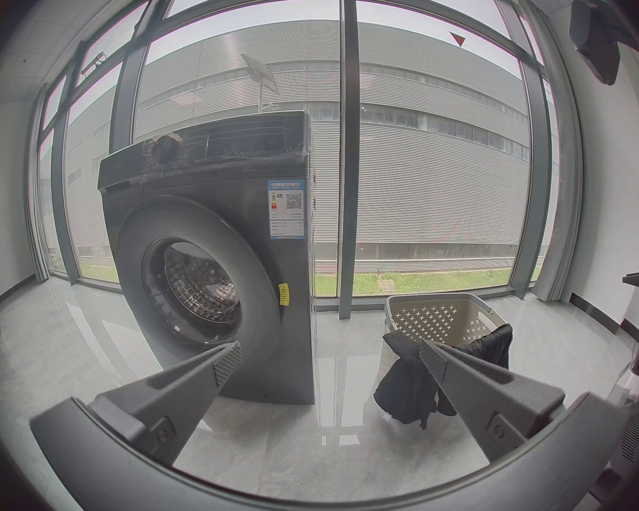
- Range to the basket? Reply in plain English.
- The distance from the camera to the basket is 61.7 centimeters.
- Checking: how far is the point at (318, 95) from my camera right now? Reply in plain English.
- The distance between the lens and the point at (318, 95) is 77.1 centimeters.
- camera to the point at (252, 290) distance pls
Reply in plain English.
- The range from the camera to the point at (252, 290) is 34.8 centimeters.
